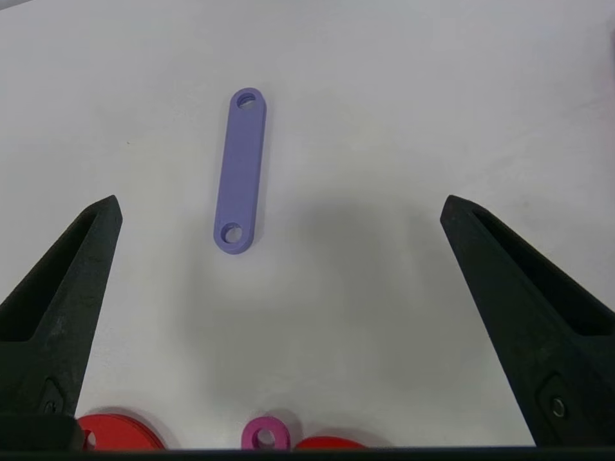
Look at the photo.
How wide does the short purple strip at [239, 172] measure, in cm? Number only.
2.0
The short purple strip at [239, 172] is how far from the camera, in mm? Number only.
200
